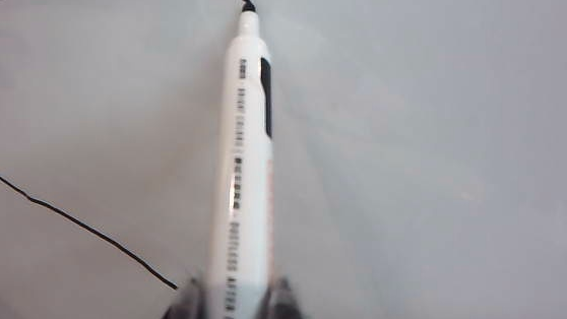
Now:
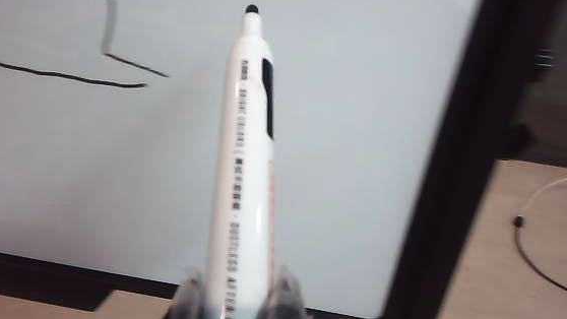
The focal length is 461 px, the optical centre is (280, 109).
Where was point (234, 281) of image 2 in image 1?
moved
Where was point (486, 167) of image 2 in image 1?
out of view
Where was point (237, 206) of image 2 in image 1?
moved
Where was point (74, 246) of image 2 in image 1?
out of view
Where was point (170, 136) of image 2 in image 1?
out of view
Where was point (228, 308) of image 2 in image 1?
moved
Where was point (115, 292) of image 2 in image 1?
out of view
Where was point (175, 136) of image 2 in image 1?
out of view
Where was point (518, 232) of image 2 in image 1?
out of view
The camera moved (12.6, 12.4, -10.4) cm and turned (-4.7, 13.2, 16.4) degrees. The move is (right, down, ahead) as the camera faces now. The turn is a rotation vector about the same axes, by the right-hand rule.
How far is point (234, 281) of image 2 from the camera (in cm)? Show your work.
Same point in image 1: it moved, so can't triangulate
Depth ≈ 8.8 cm
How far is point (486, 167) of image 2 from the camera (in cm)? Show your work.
Same point in image 1: out of view, so can't triangulate
Depth ≈ 28.3 cm
